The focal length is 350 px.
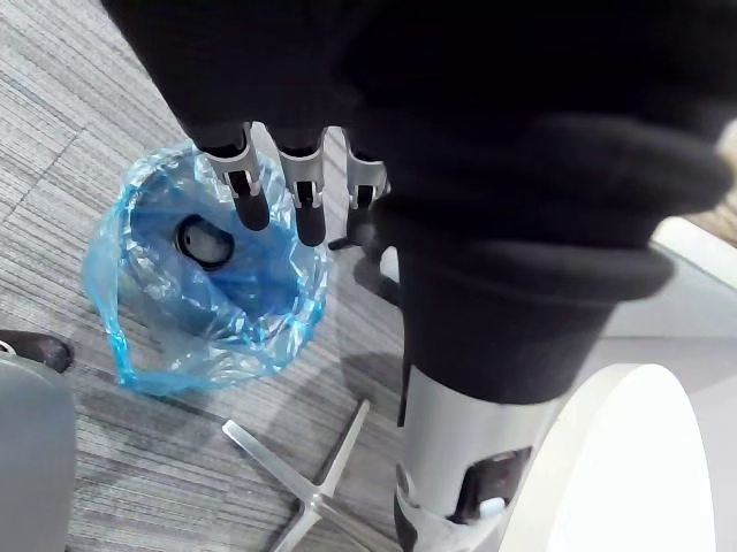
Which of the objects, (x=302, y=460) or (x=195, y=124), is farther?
(x=302, y=460)

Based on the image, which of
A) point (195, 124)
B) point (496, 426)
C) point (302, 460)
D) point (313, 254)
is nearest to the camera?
point (496, 426)

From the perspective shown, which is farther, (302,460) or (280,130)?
(302,460)

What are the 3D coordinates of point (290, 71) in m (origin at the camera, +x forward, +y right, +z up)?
(0.067, -0.016, 0.041)

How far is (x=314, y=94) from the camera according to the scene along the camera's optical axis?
0.070 m

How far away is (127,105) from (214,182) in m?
0.291

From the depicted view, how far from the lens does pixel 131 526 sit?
53.7 cm

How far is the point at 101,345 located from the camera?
520 millimetres

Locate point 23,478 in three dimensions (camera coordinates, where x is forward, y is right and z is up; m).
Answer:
(0.152, -0.156, -0.086)

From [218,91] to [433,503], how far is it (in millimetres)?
101

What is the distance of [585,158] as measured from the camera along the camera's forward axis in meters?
0.047

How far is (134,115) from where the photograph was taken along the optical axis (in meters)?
0.550

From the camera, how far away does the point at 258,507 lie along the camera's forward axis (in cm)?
64.1

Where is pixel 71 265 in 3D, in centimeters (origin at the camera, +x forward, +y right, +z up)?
(50.2, -43.6, 3.0)

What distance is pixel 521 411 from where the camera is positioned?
6.0 centimetres

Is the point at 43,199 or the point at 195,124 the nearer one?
the point at 195,124

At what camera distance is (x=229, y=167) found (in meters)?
0.136

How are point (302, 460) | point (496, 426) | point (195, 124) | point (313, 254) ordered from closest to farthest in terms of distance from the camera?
point (496, 426) → point (195, 124) → point (313, 254) → point (302, 460)

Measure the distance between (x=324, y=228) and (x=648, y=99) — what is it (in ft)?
0.552

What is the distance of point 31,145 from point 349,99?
2.134ft

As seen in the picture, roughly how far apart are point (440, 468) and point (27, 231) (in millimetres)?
643

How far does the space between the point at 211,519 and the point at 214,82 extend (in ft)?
2.400

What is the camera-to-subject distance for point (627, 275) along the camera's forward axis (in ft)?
0.174
